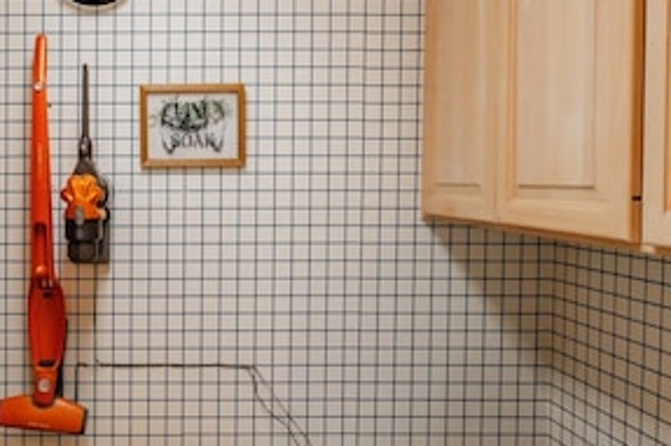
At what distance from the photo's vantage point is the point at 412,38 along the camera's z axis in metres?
2.01

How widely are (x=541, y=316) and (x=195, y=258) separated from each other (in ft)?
3.32

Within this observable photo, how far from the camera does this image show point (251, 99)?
192cm

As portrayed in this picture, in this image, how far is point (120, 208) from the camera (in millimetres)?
1870

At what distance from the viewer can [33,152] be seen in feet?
5.53

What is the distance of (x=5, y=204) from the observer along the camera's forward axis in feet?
5.91

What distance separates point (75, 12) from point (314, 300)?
105cm

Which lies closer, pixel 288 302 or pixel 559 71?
pixel 559 71

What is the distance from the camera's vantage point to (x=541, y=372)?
7.16ft

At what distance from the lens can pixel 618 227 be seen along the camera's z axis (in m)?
1.16

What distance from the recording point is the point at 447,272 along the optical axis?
6.87 feet

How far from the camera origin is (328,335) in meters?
2.03

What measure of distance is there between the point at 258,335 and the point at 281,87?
704mm

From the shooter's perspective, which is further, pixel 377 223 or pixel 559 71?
pixel 377 223

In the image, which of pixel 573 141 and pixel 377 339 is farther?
pixel 377 339

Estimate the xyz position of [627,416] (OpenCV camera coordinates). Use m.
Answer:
(0.65, 0.44, 1.80)

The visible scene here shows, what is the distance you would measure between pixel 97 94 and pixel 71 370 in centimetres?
77

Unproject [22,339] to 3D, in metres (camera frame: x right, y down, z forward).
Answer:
(-0.88, 0.33, 1.83)

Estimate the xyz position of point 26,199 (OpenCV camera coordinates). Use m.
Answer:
(-0.86, -0.06, 1.81)

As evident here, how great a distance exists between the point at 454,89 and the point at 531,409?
0.98 meters

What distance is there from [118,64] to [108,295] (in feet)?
2.13
